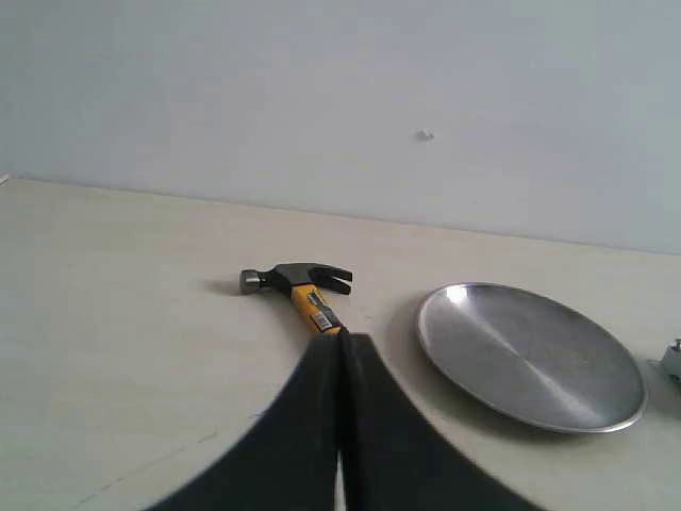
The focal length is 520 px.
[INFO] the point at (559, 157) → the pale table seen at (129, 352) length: 22.3 inches.
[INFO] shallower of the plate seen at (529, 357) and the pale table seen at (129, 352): The pale table.
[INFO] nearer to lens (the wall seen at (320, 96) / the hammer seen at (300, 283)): The hammer.
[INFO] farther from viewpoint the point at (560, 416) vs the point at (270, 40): The point at (270, 40).
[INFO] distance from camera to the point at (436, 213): 28.8 inches.
